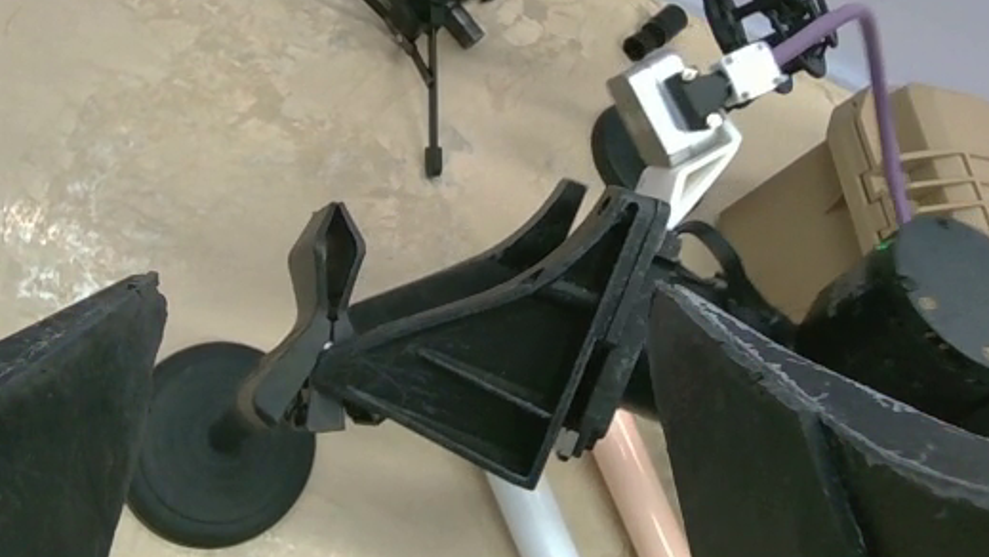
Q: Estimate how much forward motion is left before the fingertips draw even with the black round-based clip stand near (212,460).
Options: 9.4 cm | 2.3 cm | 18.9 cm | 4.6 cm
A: 9.4 cm
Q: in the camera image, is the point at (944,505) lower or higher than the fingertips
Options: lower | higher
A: lower
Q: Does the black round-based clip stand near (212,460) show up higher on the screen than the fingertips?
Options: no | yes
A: no
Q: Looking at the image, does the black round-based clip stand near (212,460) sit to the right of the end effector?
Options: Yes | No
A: No
